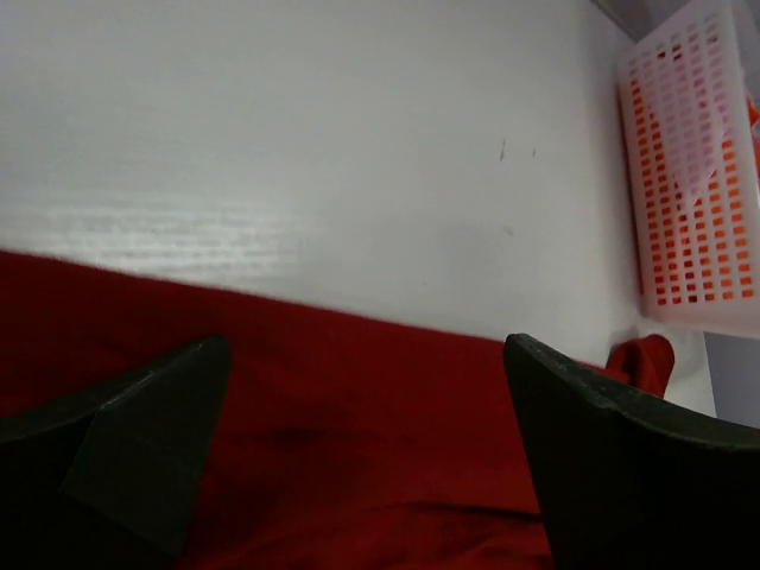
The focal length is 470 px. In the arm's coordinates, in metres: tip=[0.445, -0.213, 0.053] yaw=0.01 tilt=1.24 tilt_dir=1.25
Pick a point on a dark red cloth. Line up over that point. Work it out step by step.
Dark red cloth: at (368, 450)
Spot straight below the gripper: (302, 350)
Offset right in the picture ≈ 0.035 m
Offset up in the picture ≈ -0.039 m
Picture right, in the arm's axes = (cos(yaw), sin(yaw)) = (cos(0.01), sin(0.01)) = (1.000, 0.010)
Picture up, in the arm's axes = (-sin(yaw), cos(yaw)) = (-0.010, 1.000)
Move = offset right × picture right + offset up × picture up = 0.035 × (1.000, 0.010) + (-0.039) × (-0.010, 1.000) = (0.035, -0.039) m
New position = tip + move = (0.445, -0.213) + (0.035, -0.039) = (0.480, -0.252) m
Length of the move = √(0.035² + (-0.039)²) = 0.052 m
Lined up already (within 0.02 m)? 0.052 ≥ 0.02, so no
